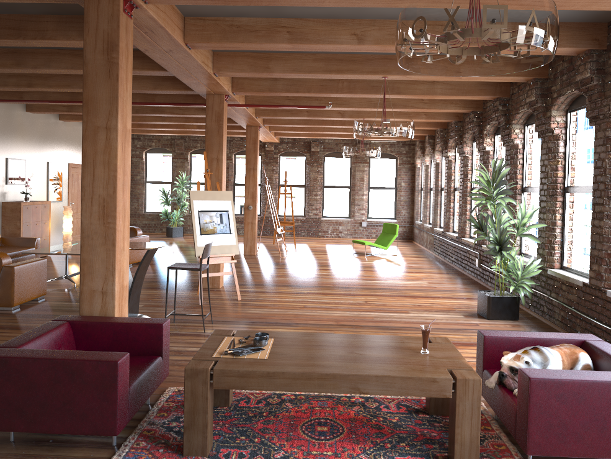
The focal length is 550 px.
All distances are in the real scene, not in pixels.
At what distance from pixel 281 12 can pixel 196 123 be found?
800 centimetres

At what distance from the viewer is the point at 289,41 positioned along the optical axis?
5609mm

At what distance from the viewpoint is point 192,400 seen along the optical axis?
332 centimetres

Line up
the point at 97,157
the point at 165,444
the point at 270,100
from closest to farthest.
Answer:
the point at 165,444 → the point at 97,157 → the point at 270,100

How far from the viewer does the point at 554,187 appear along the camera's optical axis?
22.9 feet

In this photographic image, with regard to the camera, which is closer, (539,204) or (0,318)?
(0,318)

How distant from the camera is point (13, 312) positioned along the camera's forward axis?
6913 mm

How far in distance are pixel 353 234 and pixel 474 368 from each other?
12768 mm

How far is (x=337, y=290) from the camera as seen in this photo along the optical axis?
29.4 ft

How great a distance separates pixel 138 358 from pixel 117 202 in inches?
47.5

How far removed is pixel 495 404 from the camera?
373 cm

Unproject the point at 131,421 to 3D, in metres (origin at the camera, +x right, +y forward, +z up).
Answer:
(-1.20, 3.86, -1.32)

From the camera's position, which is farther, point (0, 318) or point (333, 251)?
point (333, 251)

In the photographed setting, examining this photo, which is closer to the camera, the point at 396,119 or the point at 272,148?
the point at 396,119

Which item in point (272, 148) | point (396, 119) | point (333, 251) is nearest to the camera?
point (396, 119)

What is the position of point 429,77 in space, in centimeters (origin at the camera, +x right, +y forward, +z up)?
(162, 709, 199)

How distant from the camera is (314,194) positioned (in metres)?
17.9

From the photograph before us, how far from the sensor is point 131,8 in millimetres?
4410

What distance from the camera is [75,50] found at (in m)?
7.16

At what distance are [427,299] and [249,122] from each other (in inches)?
235

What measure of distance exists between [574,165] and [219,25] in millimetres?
4555

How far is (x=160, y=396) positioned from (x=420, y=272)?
7610mm

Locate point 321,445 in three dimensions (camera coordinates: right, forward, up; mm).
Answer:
(101, 3530, -1356)
